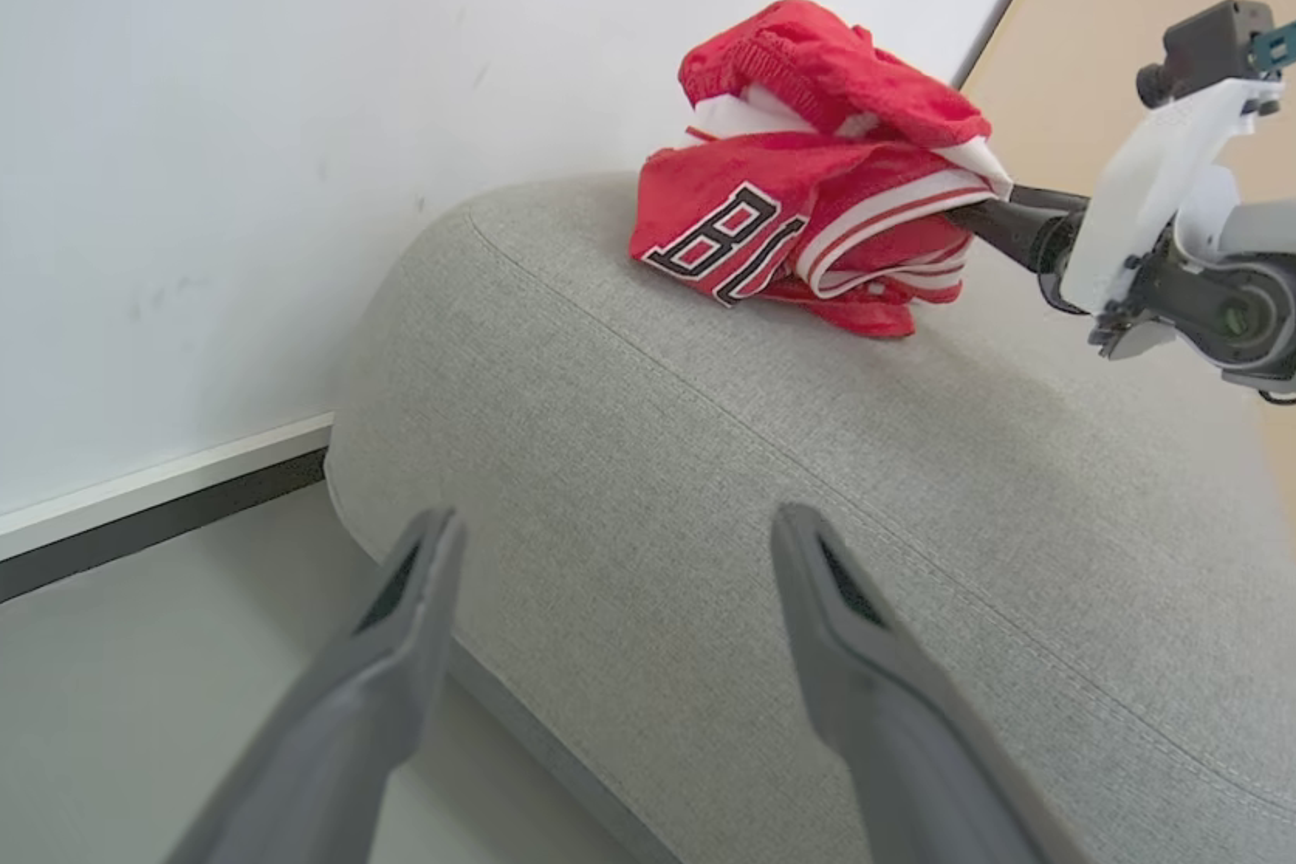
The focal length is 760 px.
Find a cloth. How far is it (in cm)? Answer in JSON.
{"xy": [827, 158], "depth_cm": 33.6}
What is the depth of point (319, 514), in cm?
64.3
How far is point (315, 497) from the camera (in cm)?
65.5
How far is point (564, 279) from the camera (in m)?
0.388
